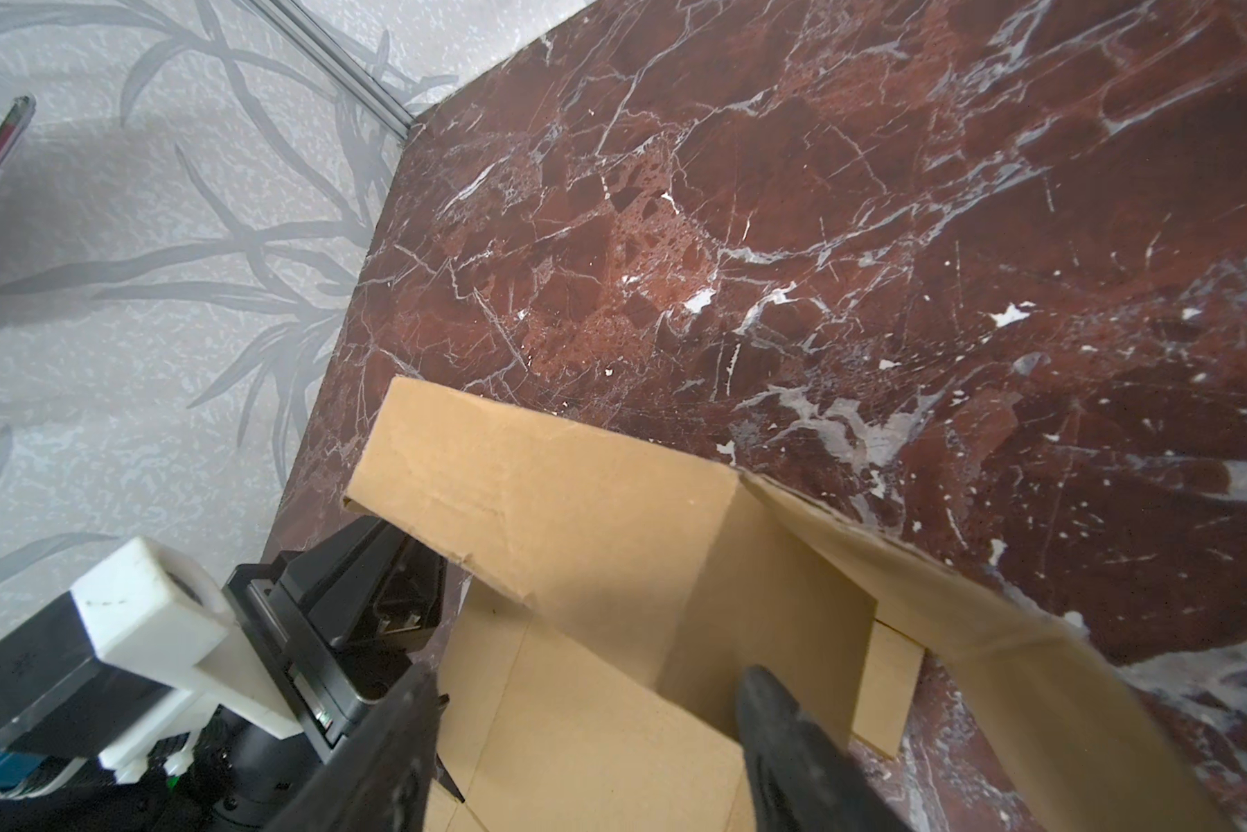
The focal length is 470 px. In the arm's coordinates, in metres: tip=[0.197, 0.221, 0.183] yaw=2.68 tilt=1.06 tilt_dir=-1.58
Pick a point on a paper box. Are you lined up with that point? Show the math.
Paper box: at (683, 573)
Going straight down, the gripper lands at: (608, 684)
Gap right in the image ≈ 0.017 m
Gap up in the image ≈ 0.021 m
Image right, in the arm's axes = (cos(yaw), sin(yaw)) = (cos(2.68), sin(2.68)) = (-0.895, 0.445)
Image up, in the arm's axes = (-sin(yaw), cos(yaw)) = (-0.445, -0.895)
Move = gap right × image right + gap up × image up = 0.017 × (-0.895, 0.445) + 0.021 × (-0.445, -0.895) = (-0.025, -0.011) m
Target = tip + move = (0.197, 0.221) + (-0.025, -0.011) = (0.172, 0.210) m
Distance to move = √((-0.025)² + (-0.011)²) = 0.027 m
Lined up (within 0.02 m)? 0.027 ≥ 0.02, so no
